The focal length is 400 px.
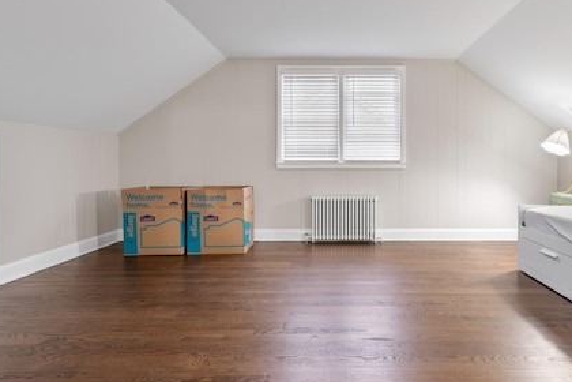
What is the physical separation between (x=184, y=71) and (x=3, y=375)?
11.6 ft

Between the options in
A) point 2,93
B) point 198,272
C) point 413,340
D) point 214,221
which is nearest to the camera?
point 413,340

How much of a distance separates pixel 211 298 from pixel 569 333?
2424mm

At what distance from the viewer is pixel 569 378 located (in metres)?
1.80

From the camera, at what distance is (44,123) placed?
4211mm

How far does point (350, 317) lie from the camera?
269 centimetres

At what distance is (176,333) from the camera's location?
2585 mm

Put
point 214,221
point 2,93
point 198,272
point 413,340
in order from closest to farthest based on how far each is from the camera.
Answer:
point 413,340, point 2,93, point 198,272, point 214,221

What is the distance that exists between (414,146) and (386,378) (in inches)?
142

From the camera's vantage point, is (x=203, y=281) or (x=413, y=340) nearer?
(x=413, y=340)

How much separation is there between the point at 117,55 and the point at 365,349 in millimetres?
3263

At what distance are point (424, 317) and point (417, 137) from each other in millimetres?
2931

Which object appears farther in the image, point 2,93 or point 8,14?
point 2,93

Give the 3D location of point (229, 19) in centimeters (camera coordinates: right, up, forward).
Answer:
(-52, 162, 382)

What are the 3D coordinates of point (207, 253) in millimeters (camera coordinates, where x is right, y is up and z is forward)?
(-842, -681, 4735)

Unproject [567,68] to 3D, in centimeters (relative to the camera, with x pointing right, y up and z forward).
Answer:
(262, 113, 338)

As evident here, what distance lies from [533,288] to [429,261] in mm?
1097

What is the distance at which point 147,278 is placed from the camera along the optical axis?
3826mm

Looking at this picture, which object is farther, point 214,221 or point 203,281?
point 214,221

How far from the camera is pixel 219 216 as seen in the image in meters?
4.69

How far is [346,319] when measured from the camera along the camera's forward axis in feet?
8.69

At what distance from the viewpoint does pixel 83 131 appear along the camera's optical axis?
16.0ft

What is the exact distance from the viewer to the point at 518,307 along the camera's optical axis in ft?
8.81
